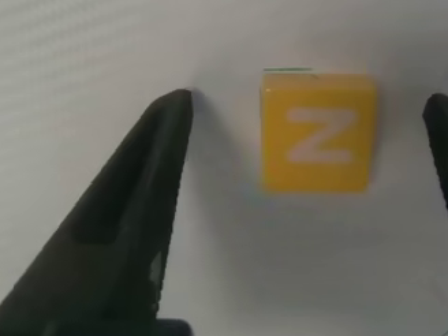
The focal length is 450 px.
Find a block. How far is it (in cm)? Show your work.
Pixel: (317, 104)
Edges: (262, 133), (374, 133)
Size in the image = 374 - 262 = 112 px
Real size ≈ 2.9 cm
Distance from the camera = focal length · real size / size in the image = 450 · 2.9 / 112 = 11.7 cm
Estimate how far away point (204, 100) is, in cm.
12.6
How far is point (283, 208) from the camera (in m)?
0.139
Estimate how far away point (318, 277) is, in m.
0.149
